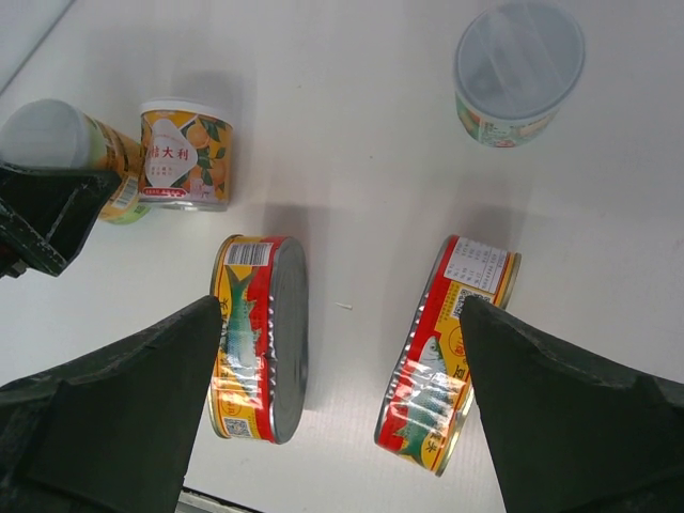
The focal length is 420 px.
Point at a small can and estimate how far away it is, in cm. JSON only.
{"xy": [186, 134], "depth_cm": 29.2}
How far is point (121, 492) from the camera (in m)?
0.085
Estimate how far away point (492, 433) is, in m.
0.117
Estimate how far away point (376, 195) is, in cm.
31.4
